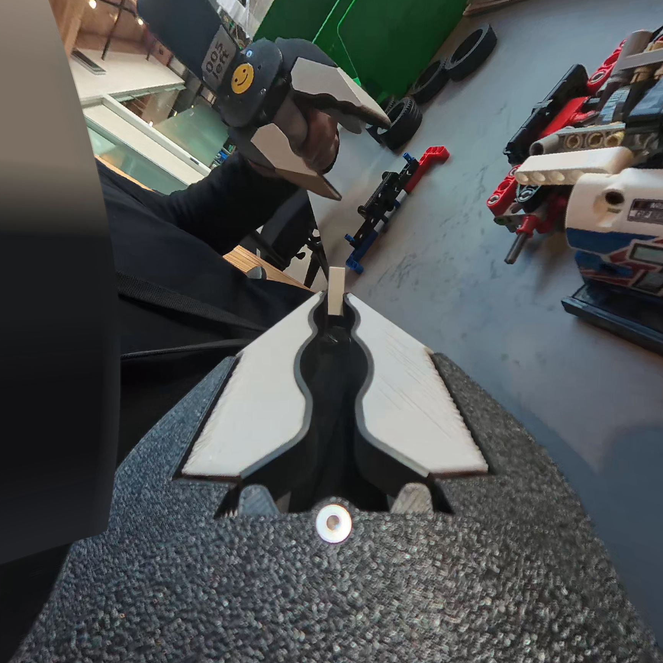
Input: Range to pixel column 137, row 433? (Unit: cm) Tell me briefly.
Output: Estimated at 19.2 cm.
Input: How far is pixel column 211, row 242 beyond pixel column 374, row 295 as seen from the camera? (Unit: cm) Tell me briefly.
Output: Close to 20.0 cm.
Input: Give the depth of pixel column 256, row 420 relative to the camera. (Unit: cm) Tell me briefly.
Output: The camera is 7.5 cm from pixel column 256, row 420.
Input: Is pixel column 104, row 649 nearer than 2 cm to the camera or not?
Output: No.
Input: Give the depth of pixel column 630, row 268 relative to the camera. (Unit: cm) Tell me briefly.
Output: The camera is 9.5 cm from pixel column 630, row 268.
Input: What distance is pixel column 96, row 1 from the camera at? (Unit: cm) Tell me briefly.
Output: It's 434.9 cm away.
